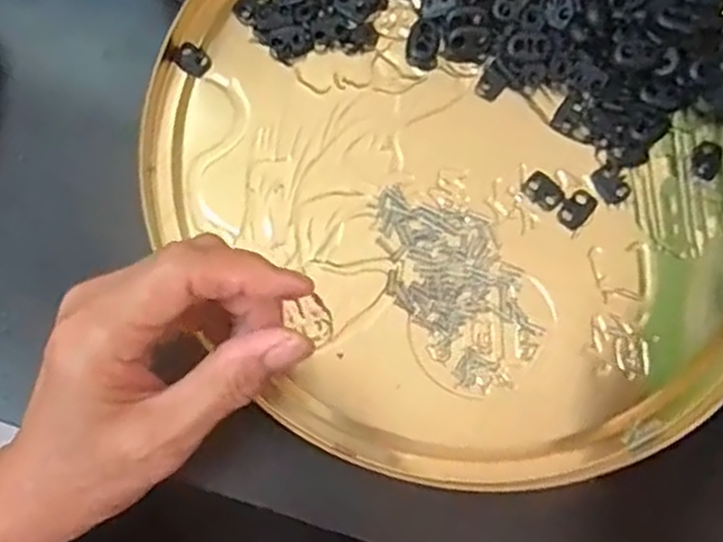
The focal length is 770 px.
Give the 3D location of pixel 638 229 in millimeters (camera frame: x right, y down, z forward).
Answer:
(125, -18, 366)

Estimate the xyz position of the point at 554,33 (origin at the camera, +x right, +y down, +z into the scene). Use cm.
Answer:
(8.8, -11.0, 37.1)

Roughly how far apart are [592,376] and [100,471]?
213mm

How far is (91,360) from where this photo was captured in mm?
243

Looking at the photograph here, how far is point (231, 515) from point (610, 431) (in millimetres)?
266

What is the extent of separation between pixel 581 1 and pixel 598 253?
0.382 ft

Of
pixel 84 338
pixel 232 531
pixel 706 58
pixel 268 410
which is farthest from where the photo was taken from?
pixel 232 531

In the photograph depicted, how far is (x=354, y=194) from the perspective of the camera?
360mm

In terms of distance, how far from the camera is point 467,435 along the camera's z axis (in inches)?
13.47

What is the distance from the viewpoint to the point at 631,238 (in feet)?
1.195

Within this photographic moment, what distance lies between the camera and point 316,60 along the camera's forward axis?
1.232 ft

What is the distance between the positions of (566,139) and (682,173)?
2.13 inches

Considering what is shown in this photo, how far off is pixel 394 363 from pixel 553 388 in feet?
0.232

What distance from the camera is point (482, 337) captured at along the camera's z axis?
35.0 cm

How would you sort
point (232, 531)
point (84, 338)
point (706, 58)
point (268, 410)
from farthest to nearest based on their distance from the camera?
point (232, 531)
point (706, 58)
point (268, 410)
point (84, 338)

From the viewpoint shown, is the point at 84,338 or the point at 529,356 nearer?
the point at 84,338

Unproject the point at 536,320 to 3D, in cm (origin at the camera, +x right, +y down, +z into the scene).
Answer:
(7.8, 2.2, 35.3)

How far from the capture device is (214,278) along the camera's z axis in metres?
0.249

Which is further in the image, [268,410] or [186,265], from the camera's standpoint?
[268,410]

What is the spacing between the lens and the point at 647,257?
36.0cm

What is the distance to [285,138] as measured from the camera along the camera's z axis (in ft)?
1.195

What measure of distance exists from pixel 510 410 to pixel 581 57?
0.166 m
